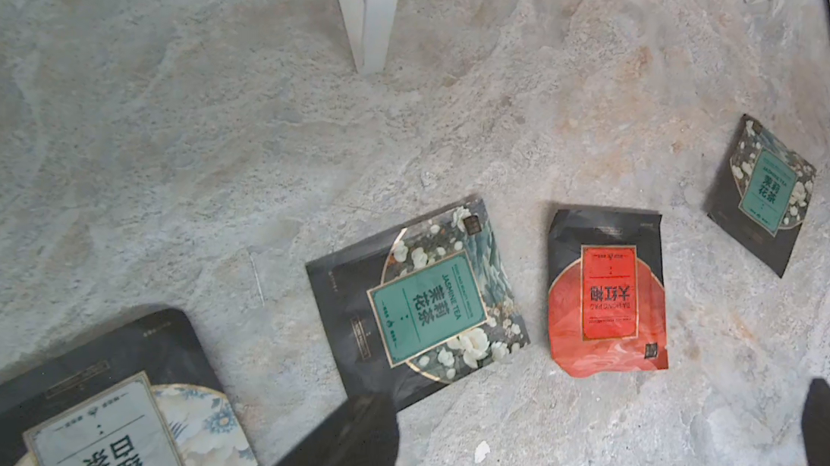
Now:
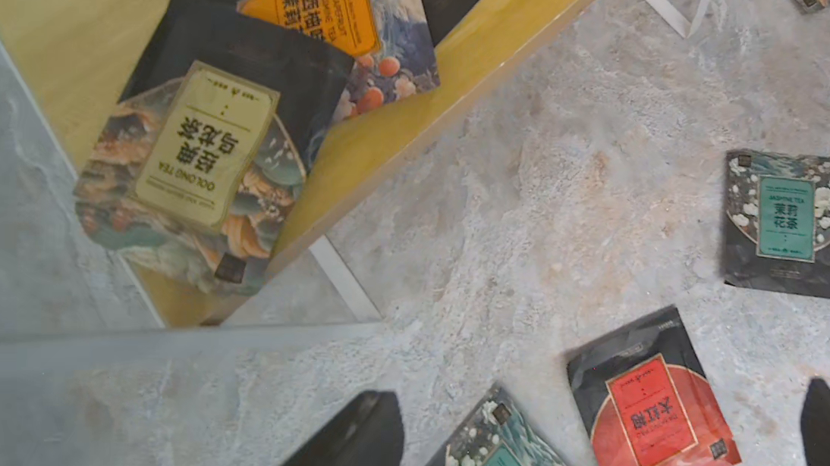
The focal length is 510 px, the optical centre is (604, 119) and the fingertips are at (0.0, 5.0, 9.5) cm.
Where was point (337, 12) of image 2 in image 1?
out of view
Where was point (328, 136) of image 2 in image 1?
out of view
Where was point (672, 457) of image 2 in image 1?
[613, 339]
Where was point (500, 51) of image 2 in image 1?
out of view
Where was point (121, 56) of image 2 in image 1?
out of view
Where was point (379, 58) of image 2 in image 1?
out of view
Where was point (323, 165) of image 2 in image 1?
out of view
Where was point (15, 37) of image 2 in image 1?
out of view
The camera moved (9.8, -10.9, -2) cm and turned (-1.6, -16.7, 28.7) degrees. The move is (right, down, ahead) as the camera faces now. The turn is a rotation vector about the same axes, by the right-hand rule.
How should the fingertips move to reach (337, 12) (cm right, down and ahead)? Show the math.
In image 1: out of view, so can't triangulate
Estimated depth ≈ 18.9 cm
Right of the camera ≈ -9.8 cm
Down from the camera ≈ -3.7 cm
Offset = (right, down, depth) − fingertips = (-9.8, -3.7, 18.9) − (0.0, 5.0, 9.5) = (-9.8, -8.7, 9.4) cm
Would the fingertips close on that exact spot? no
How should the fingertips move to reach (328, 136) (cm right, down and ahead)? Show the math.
In image 1: out of view, so can't triangulate
Estimated depth ≈ 18.2 cm
Right of the camera = (x − centre x) × depth / focal length = (328 − 604) × 18.2 / 510 = -9.8 cm
Down from the camera = (y − centre y) × depth / focal length = (136 − 119) × 18.2 / 510 = 0.6 cm
Offset = (right, down, depth) − fingertips = (-9.8, 0.6, 18.2) − (0.0, 5.0, 9.5) = (-9.8, -4.4, 8.7) cm
Would the fingertips close on that exact spot? no
